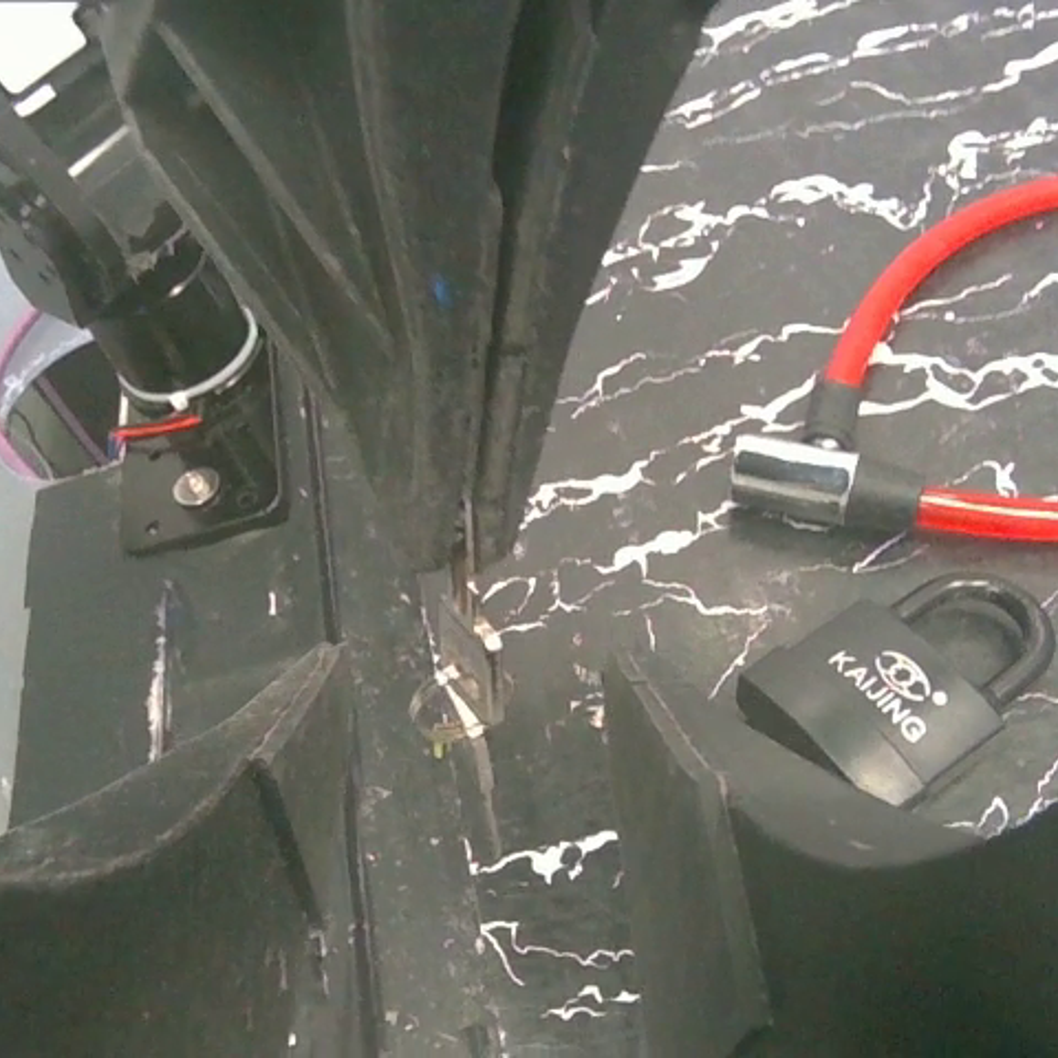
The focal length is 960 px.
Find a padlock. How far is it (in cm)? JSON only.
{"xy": [856, 695], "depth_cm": 26.1}
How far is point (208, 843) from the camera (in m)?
0.080
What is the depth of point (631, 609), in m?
0.323
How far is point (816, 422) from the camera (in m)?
0.328
